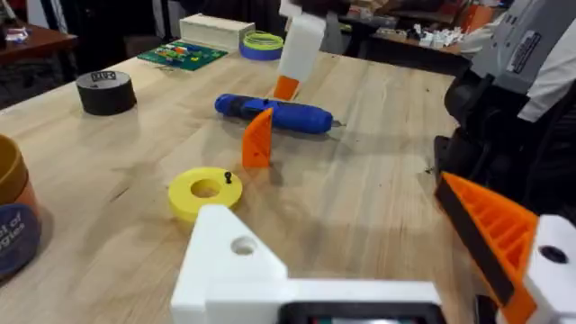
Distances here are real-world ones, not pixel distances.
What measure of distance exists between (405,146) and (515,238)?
1.380ft

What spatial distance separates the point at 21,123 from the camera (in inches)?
20.53

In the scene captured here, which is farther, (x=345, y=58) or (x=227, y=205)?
(x=345, y=58)

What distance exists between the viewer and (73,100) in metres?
0.597

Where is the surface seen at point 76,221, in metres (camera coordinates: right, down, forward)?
(-0.233, 0.063, 0.366)

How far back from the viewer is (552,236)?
0.148 meters

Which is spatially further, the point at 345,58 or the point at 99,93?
the point at 345,58

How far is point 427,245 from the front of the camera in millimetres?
380

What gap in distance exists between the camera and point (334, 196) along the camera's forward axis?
1.434 feet

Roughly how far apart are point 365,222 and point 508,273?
26.2 cm

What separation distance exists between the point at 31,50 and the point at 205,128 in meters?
0.993

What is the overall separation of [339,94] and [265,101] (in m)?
0.219

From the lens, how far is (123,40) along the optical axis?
2.218m

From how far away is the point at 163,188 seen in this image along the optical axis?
0.423m

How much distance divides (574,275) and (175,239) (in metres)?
0.328

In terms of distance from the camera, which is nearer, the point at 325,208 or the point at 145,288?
the point at 145,288

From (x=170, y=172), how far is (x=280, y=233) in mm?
183

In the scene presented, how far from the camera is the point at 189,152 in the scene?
1.620 feet

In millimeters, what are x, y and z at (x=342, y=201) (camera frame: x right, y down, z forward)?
(75, 47, 432)

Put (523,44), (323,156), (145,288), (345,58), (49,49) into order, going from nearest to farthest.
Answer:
(145,288)
(523,44)
(323,156)
(345,58)
(49,49)

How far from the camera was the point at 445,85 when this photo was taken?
81.3 cm

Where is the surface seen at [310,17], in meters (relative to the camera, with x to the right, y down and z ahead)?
(0.025, -0.144, 0.319)

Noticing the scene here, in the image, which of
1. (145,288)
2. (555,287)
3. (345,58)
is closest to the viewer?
(555,287)
